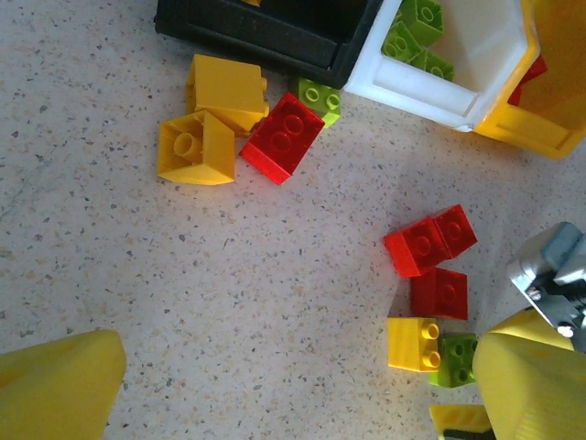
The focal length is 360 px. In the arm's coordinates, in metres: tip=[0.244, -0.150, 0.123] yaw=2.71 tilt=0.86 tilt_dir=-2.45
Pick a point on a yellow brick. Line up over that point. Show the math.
Yellow brick: pixel (412, 335)
Where the gripper would land: (204, 335)
Offset right in the image: about 0.123 m
Offset up in the image: about 0.001 m
Image right, in the arm's axes = (cos(yaw), sin(yaw)) = (cos(2.71), sin(2.71)) = (-0.908, 0.418)
Image up, in the arm's axes = (-sin(yaw), cos(yaw)) = (-0.418, -0.908)
Move = offset right * image right + offset up * image up = 0.123 * (-0.908, 0.418) + 0.001 * (-0.418, -0.908) = (-0.112, 0.051) m
New position = tip + move = (0.244, -0.150) + (-0.112, 0.051) = (0.132, -0.099) m
Length of the move = sqrt((-0.112)^2 + 0.051^2) = 0.123 m
Already lined up (within 0.02 m)? 0.123 >= 0.02, so no
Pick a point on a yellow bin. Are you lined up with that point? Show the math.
Yellow bin: pixel (546, 126)
Where the gripper would land: (204, 335)
Offset right in the image: about 0.267 m
Offset up in the image: about 0.171 m
Image right, in the arm's axes = (cos(yaw), sin(yaw)) = (cos(2.71), sin(2.71)) = (-0.908, 0.418)
Image up, in the arm's axes = (-sin(yaw), cos(yaw)) = (-0.418, -0.908)
Move = offset right * image right + offset up * image up = 0.267 * (-0.908, 0.418) + 0.171 * (-0.418, -0.908) = (-0.314, -0.044) m
New position = tip + move = (0.244, -0.150) + (-0.314, -0.044) = (-0.070, -0.194) m
Length of the move = sqrt((-0.314)^2 + (-0.044)^2) = 0.317 m
Lined up (within 0.02 m)? 0.317 >= 0.02, so no
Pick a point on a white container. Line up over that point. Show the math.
White container: pixel (482, 40)
Where the gripper would land: (204, 335)
Offset right in the image: about 0.185 m
Offset up in the image: about 0.218 m
Image right, in the arm's axes = (cos(yaw), sin(yaw)) = (cos(2.71), sin(2.71)) = (-0.908, 0.418)
Image up, in the arm's axes = (-sin(yaw), cos(yaw)) = (-0.418, -0.908)
Move = offset right * image right + offset up * image up = 0.185 * (-0.908, 0.418) + 0.218 * (-0.418, -0.908) = (-0.259, -0.121) m
New position = tip + move = (0.244, -0.150) + (-0.259, -0.121) = (-0.015, -0.271) m
Length of the move = sqrt((-0.259)^2 + (-0.121)^2) = 0.286 m
Already lined up (within 0.02 m)? 0.286 >= 0.02, so no
